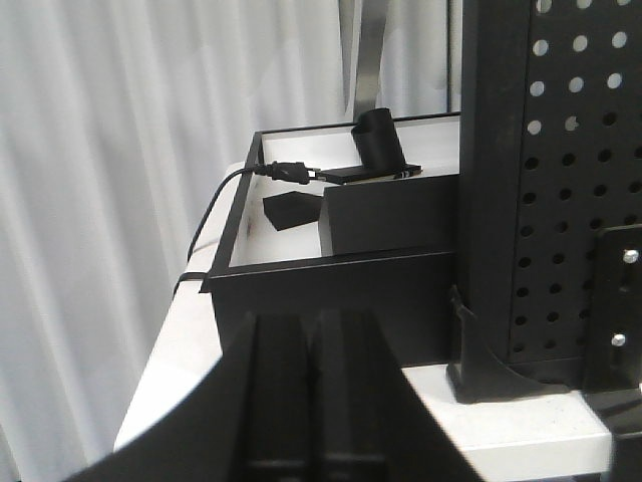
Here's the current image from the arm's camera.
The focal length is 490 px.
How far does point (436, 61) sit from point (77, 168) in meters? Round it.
0.69 meters
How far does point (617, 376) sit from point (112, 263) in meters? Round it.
0.92 meters
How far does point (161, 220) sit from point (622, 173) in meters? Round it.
0.91 meters
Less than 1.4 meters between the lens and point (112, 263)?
yes
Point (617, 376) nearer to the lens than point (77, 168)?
yes
